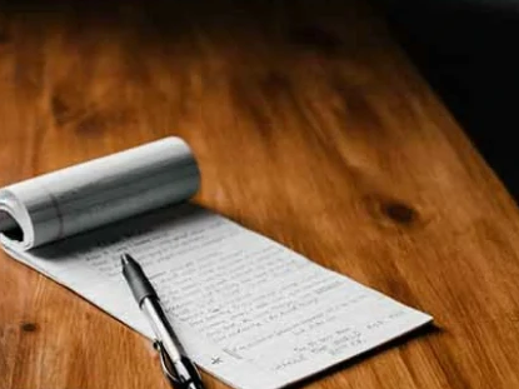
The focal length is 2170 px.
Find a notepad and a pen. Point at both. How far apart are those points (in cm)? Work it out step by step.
Notepad: at (194, 269), depth ≈ 104.9 cm
Pen: at (164, 335), depth ≈ 97.7 cm
Offset across the image ≈ 3.5 cm
Depth offset = 104.9 - 97.7 = 7.2 cm
Straight-line distance = √(offset across the image² + depth offset²) = √(3.5² + 7.2²) = 8.0 cm
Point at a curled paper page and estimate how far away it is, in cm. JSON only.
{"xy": [94, 194], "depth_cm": 108.2}
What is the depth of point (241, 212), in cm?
112.1
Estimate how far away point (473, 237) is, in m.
1.09
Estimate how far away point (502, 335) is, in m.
0.99
